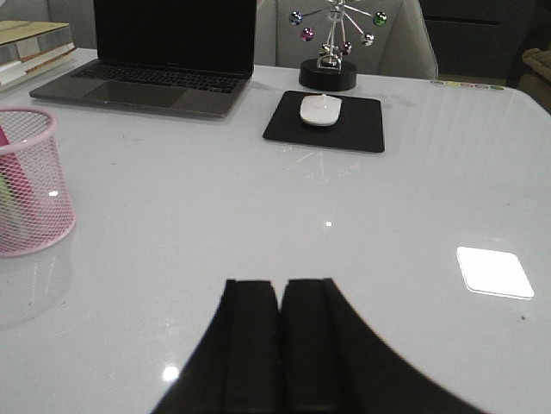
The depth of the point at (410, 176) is 50.6 cm.
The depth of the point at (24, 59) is 70.1 cm.
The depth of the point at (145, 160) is 50.5 cm.
